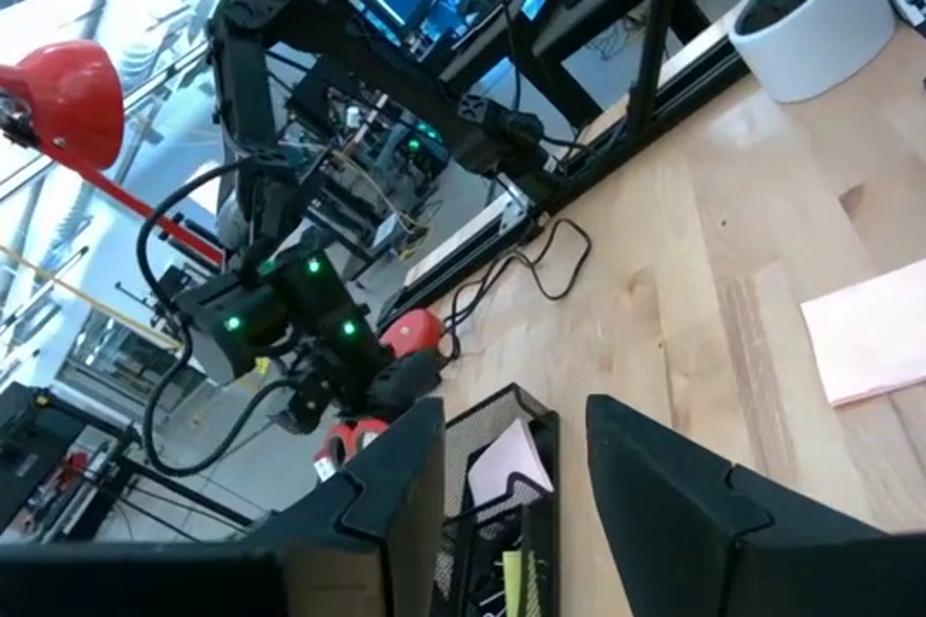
Own-frame vertical end effector shift toward the organizer at 510,524	down
the organizer at 510,524 lateral offset from jaws (millimetres)	26 to the right
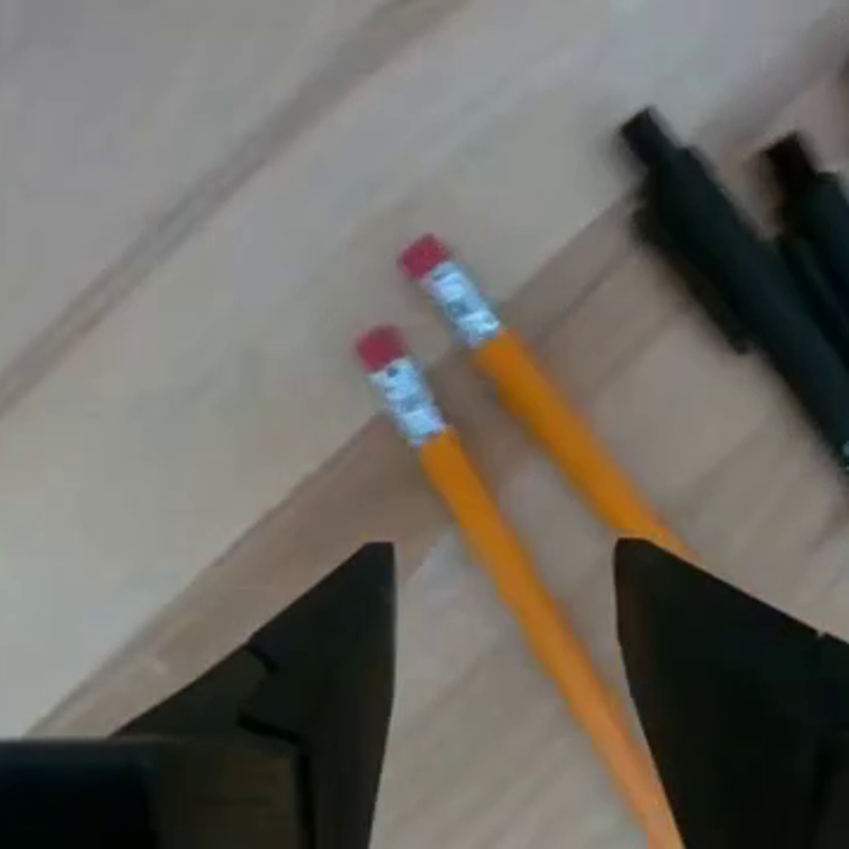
Own-frame vertical end effector shift toward the pencil at 399,378	up
the pencil at 399,378 lateral offset from jaws (millimetres)	15 to the left
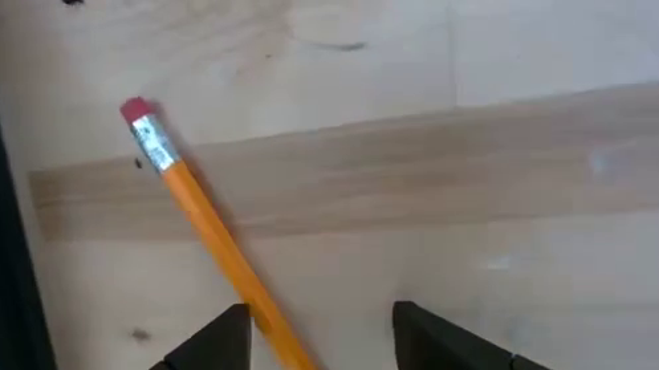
Own-frame vertical end effector shift toward the orange pencil	up
the orange pencil lateral offset from jaws (millimetres)	46 to the left
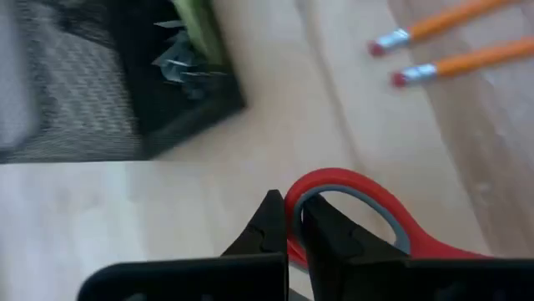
Own-frame vertical end effector shift toward the pencil at 460,63	up
the red-handled scissors lateral offset from jaws (millimetres)	19 to the right
